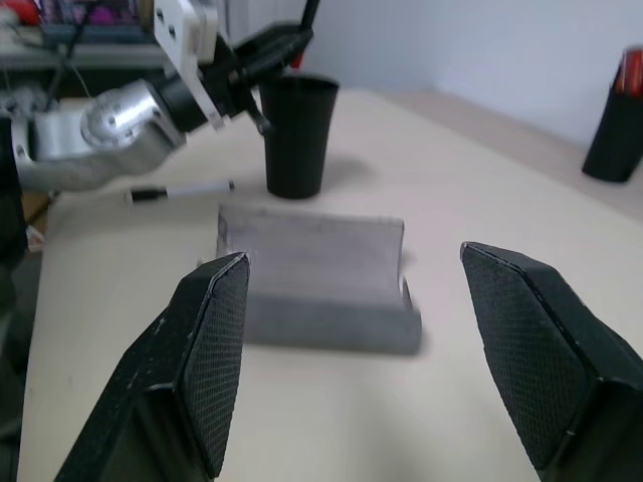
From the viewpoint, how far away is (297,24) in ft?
1.094

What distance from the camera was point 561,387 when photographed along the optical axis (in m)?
0.062

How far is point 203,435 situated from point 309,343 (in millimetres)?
188

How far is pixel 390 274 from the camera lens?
31.0 centimetres

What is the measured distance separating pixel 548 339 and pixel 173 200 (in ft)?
1.269

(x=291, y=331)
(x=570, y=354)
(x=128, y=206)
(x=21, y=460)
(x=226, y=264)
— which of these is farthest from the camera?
(x=128, y=206)

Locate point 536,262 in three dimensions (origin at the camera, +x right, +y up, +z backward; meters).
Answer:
(0.044, -0.005, -0.079)

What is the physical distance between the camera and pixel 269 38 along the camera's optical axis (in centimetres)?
33.1

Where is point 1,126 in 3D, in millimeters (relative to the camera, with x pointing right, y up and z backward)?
(-248, 88, -299)

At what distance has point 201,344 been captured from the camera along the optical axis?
2.56 inches

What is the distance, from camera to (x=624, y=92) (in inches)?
20.71

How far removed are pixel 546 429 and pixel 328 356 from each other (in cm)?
18.3

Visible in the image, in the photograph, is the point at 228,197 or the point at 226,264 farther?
the point at 228,197

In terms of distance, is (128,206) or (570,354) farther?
(128,206)

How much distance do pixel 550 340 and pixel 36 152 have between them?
36.8 centimetres

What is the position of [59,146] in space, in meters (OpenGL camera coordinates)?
(-0.207, 0.075, -0.307)

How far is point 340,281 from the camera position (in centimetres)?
29.7

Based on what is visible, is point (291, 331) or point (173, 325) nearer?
point (173, 325)

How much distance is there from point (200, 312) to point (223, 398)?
0.061 feet

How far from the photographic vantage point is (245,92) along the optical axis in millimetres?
331

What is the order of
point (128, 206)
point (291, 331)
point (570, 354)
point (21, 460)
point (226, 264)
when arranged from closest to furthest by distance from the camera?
1. point (570, 354)
2. point (226, 264)
3. point (21, 460)
4. point (291, 331)
5. point (128, 206)

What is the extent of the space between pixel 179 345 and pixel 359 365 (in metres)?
0.192

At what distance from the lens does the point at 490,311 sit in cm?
8.7
